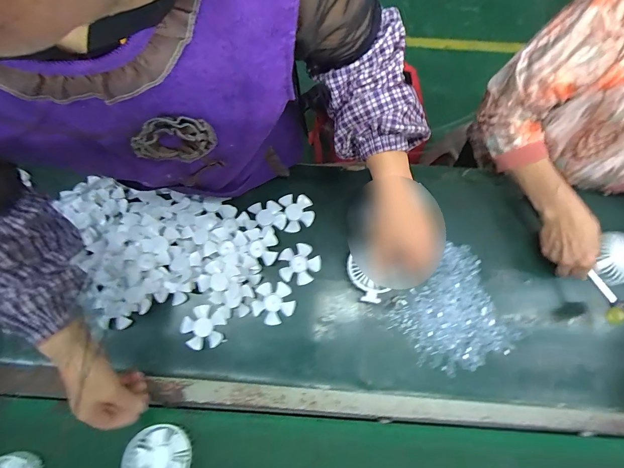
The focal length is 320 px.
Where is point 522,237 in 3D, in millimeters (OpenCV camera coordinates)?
(386, 7, 594)

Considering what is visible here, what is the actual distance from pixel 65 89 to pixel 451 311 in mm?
570

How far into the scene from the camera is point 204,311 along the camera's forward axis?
565 millimetres

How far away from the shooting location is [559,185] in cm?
52.4

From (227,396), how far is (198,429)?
0.076 m

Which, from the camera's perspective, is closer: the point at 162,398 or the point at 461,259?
the point at 162,398

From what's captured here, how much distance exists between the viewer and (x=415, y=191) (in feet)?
1.341

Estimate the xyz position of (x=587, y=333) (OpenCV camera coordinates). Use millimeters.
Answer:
(482, 175, 568)

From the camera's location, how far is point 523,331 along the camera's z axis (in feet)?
1.815

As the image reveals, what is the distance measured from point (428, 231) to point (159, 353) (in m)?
0.483

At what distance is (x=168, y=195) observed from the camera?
1.992ft

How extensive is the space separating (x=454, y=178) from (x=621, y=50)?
0.911 ft

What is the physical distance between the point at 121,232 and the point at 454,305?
595 millimetres

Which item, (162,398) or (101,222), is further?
(101,222)

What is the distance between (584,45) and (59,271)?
74.0 centimetres

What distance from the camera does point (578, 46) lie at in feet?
1.442

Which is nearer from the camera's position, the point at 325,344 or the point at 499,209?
the point at 325,344

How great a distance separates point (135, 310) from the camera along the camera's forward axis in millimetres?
555

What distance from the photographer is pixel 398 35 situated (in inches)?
14.38

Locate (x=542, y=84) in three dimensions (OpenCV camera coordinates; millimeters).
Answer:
(350, -228, 493)

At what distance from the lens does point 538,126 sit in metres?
0.537
